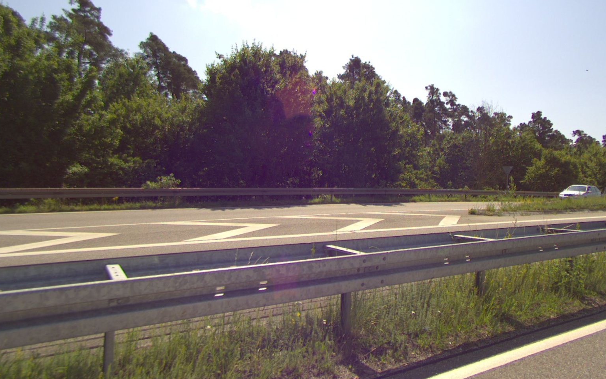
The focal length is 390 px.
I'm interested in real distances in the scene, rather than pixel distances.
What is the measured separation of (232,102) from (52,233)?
13.5m

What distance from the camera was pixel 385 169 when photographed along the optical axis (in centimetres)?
2654

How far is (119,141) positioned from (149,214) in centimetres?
998

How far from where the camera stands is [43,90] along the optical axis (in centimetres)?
1538

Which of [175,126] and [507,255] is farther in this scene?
[175,126]

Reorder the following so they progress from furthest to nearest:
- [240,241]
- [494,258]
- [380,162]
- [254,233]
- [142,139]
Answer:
[380,162]
[142,139]
[254,233]
[240,241]
[494,258]

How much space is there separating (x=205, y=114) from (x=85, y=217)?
33.1 feet

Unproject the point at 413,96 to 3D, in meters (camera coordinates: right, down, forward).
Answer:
(21.85, -17.69, 75.73)

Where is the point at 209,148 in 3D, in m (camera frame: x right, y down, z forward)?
(-5.37, -2.24, 22.19)

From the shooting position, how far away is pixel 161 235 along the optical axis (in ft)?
27.4

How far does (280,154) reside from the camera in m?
22.6

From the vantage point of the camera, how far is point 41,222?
389 inches

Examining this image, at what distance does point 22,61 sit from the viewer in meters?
14.2

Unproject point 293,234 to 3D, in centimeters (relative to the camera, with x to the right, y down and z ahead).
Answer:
(-21, 99, 899)

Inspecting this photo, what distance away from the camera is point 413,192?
92.3 ft

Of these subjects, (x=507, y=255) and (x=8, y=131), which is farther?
(x=8, y=131)

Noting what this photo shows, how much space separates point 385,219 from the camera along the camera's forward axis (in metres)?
12.1

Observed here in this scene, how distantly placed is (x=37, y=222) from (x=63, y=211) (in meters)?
2.66

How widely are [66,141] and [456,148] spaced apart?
49231mm

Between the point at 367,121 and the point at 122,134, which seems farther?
the point at 367,121

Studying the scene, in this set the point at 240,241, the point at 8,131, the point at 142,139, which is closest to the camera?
the point at 240,241

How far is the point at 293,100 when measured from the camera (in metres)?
20.6

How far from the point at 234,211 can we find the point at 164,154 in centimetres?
804
